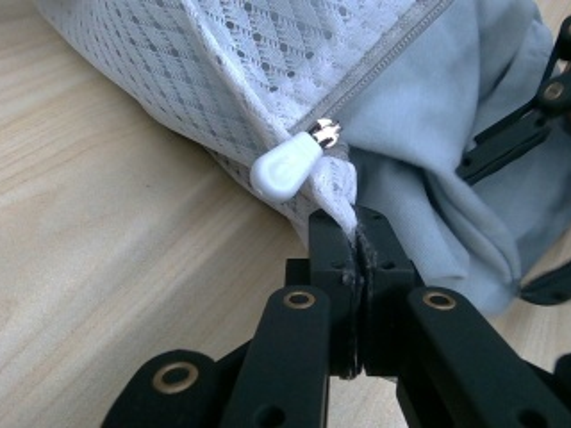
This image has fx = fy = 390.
### Could you estimate how far point <432, 311> is from the camera (centimeters)? Roughly is fine. Leave out the unit.
6

### So how far away from us is point <159, 261> in this picture (centimeters)? Roughly is fine. Leave out the unit.
13

### What is the true 3D distance from point <159, 261> to point <275, 59> (centimeters)? Roughly is fine. Leave out the unit.
8

### Depth estimate for point <325, 296>, please. Answer in centimeters. Roughly is fine. Leave out the unit.
7

### distance from camera to point <82, 403> (centimeters)? Roughly is fine. Leave out the unit.
11

### Does point <275, 59> lie beyond 6.3 cm of the camera?
yes

